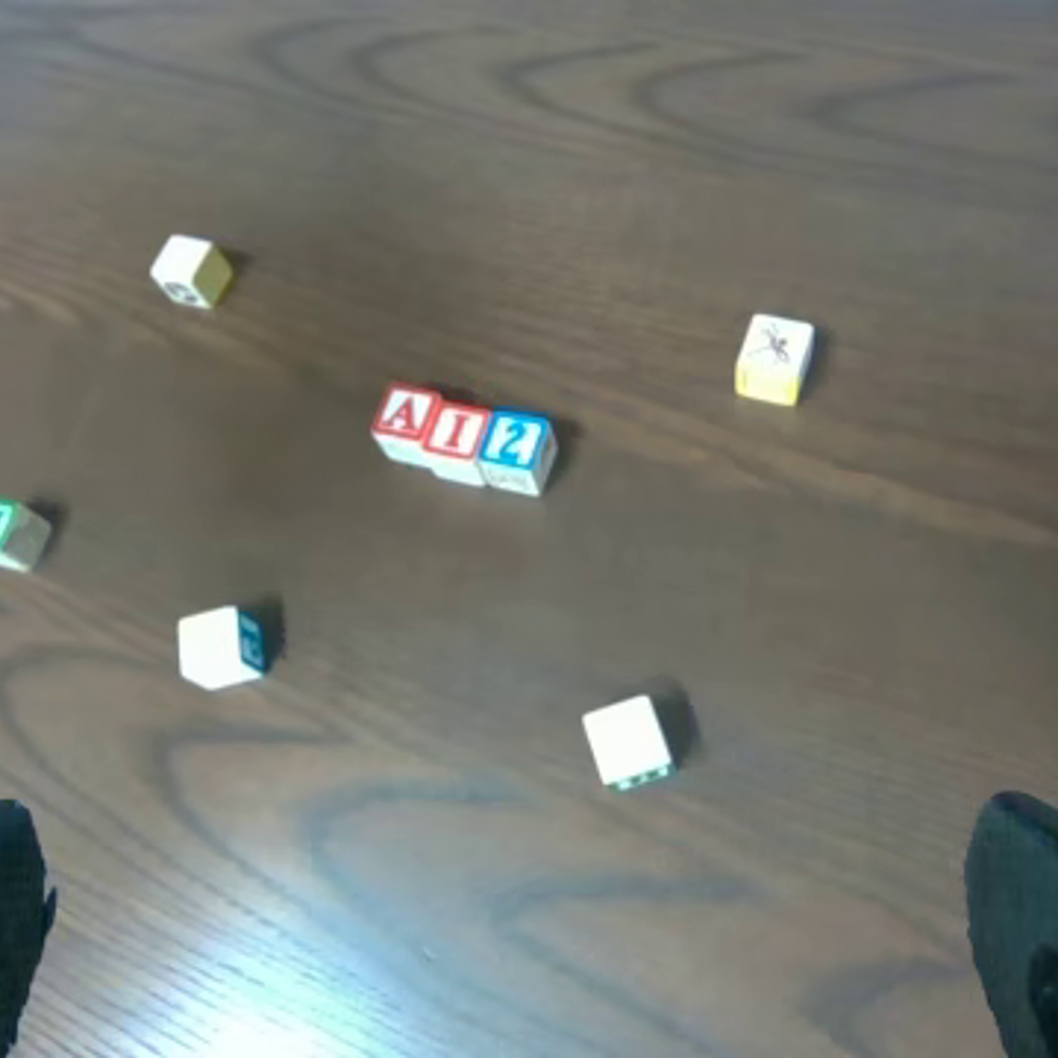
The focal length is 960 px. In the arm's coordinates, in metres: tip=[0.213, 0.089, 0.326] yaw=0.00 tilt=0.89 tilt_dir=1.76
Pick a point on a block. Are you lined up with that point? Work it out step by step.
Block: pixel (777, 348)
Spot straight below the gripper: (677, 952)
Gap right in the image: about 0.070 m
Gap up in the image: about 0.267 m
Image right, in the arm's axes = (cos(yaw), sin(yaw)) = (cos(0.00), sin(0.00)) = (1.000, 0.000)
Image up, in the arm's axes = (-sin(yaw), cos(yaw)) = (0.000, 1.000)
Move = gap right * image right + gap up * image up = 0.070 * (1.000, 0.000) + 0.267 * (0.000, 1.000) = (0.070, 0.267) m
Target = tip + move = (0.213, 0.089) + (0.070, 0.267) = (0.283, 0.356) m
Length of the move = sqrt(0.070^2 + 0.267^2) = 0.276 m
Lined up (within 0.02 m)? 0.276 >= 0.02, so no
